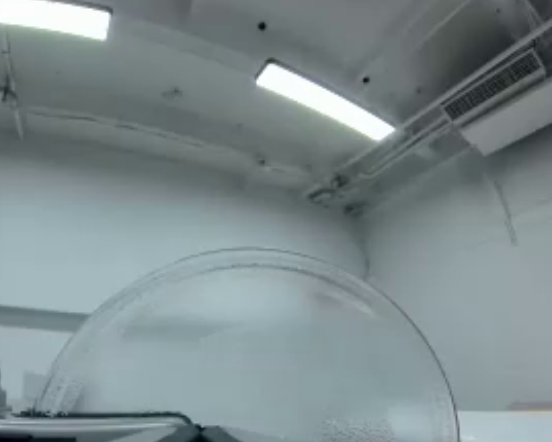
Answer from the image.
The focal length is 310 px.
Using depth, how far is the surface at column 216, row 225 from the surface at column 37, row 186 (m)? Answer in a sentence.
That's roughly 1.64 metres.
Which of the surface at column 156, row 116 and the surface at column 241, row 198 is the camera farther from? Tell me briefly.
the surface at column 241, row 198
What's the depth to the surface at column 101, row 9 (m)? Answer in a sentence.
I'd say 1.34 metres.
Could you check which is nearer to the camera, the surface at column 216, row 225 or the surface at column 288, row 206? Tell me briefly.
The surface at column 216, row 225.
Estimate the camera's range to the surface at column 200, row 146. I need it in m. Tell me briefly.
Roughly 2.84 metres.
